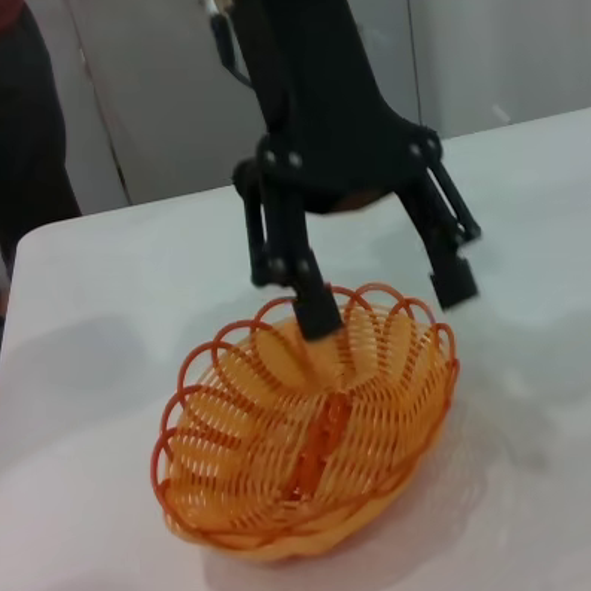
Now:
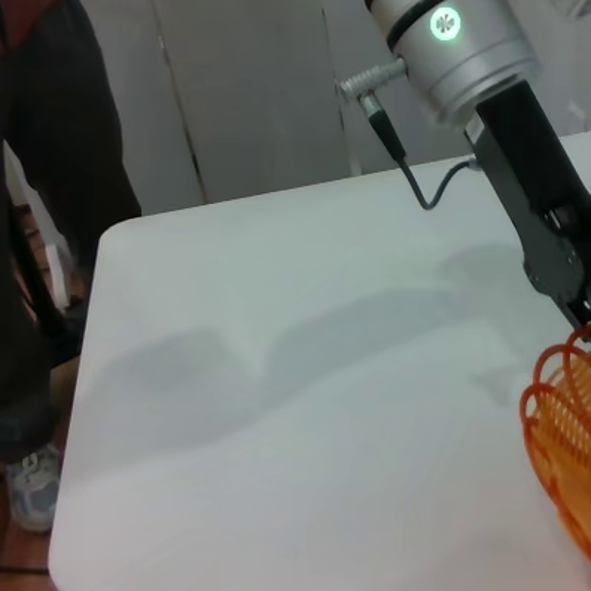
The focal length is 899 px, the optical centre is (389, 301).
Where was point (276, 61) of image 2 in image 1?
[202, 72]
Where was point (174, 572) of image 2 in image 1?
[99, 569]
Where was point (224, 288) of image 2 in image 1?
[147, 286]
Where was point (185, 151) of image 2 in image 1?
[112, 165]
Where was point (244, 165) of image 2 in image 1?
[174, 178]
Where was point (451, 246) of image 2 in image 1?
[379, 238]
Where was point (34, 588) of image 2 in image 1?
out of view
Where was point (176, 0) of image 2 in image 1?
[97, 12]
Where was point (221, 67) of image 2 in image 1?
[145, 79]
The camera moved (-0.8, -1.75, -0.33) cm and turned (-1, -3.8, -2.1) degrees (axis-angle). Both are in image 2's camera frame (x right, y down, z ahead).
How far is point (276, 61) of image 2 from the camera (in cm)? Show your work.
Match in image 1: (202, 72)
Lens distortion: small
With the camera's turn undone = (202, 72) rotated by (1, 3.8, 2.1) degrees = (271, 52)
Parallax in y = 52 − 61 = -9 px, too small to triangulate
Estimated depth ≈ 184.7 cm
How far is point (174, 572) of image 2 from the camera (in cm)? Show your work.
Match in image 1: (99, 569)
Lens distortion: small
With the camera's turn undone = (99, 569) rotated by (1, 3.8, 2.1) degrees = (156, 538)
Parallax in y = 538 − 572 = -34 px
Pixels from centre = 538 − 301 = 237 px
Depth = (focal length × move down − pixels from centre × move ahead) / parallax = (899 × (-1.75) − 237 × (-0.33)) / (-34) = (-1573.25 − (-78.21)) / (-34) = -1495.04 / (-34) = 44.0 cm
